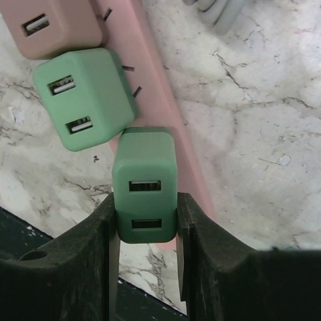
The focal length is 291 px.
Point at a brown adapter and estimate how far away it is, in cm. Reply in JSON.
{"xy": [55, 27], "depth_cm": 11.2}
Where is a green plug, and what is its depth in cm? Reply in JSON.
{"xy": [144, 170], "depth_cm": 11.1}
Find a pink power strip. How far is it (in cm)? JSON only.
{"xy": [166, 113], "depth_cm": 16.3}
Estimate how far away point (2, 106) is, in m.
0.213
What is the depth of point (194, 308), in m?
0.098
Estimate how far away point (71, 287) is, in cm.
6.8
